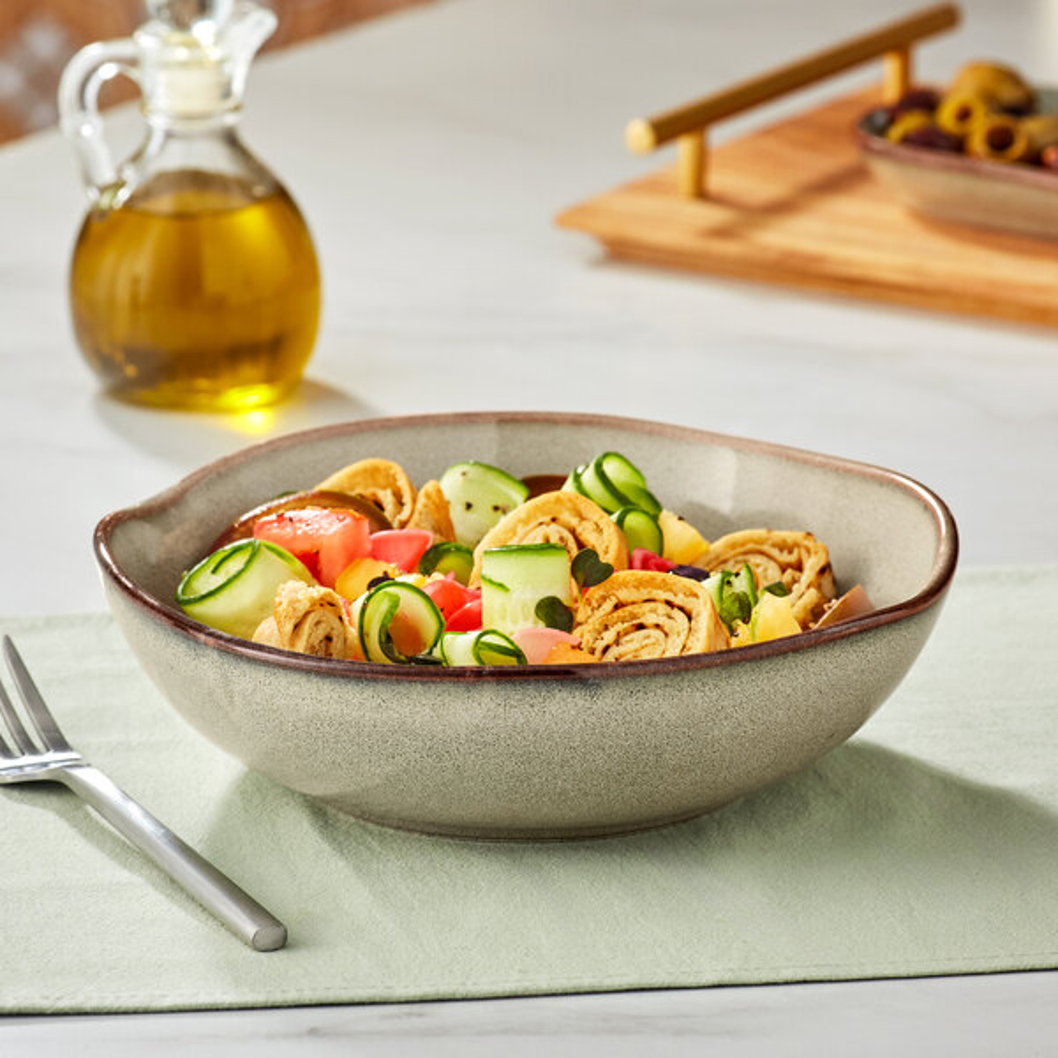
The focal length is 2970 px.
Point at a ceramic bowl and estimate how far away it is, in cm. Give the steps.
Pixel: (540, 709)
Endpoints: (138, 653), (935, 618)
Size in pixels = √((935 - 138)² + (653 - 618)²) = 798 px
Actual size ≈ 18.8 cm
Depth = focal length × actual size / size in pixels = 2970 × 18.8 / 798 = 70.0 cm
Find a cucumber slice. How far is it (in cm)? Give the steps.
Pixel: (238, 586)
Endpoints: (182, 609), (297, 559)
Size in pixels = √((297 - 182)² + (609 - 559)²) = 125 px
Actual size ≈ 3.1 cm
Depth = focal length × actual size / size in pixels = 2970 × 3.1 / 125 = 73.7 cm
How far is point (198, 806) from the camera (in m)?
0.754
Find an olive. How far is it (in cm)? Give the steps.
Pixel: (931, 138)
Endpoints: (905, 136), (960, 145)
Size in pixels = √((960 - 905)² + (145 - 136)²) = 56 px
Actual size ≈ 2.4 cm
Depth = focal length × actual size / size in pixels = 2970 × 2.4 / 56 = 127.3 cm
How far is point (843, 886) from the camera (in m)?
0.710
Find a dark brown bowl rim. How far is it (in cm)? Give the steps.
Pixel: (531, 672)
Endpoints: (101, 566), (954, 552)
Size in pixels = √((954 - 101)² + (566 - 552)²) = 853 px
Actual size ≈ 20.2 cm
Depth = focal length × actual size / size in pixels = 2970 × 20.2 / 853 = 70.3 cm
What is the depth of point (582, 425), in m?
0.847
